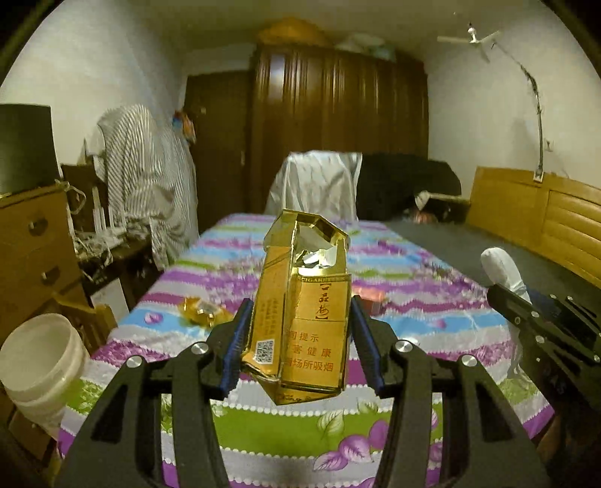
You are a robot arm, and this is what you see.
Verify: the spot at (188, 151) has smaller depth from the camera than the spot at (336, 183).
No.
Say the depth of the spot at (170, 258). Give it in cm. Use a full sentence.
The camera is separated from the spot at (170, 258) by 125 cm.
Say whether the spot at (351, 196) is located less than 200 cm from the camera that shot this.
Yes.
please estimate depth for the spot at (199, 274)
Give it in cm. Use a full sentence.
The z-distance from the camera to the spot at (199, 274) is 56 cm.
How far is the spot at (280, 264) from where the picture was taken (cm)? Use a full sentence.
Judging by eye, the spot at (280, 264) is 11 cm from the camera.
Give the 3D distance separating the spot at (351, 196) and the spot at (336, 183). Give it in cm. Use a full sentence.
The distance from the spot at (351, 196) to the spot at (336, 183) is 15 cm.
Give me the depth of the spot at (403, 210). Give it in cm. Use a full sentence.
The estimated depth of the spot at (403, 210) from the camera is 167 cm.
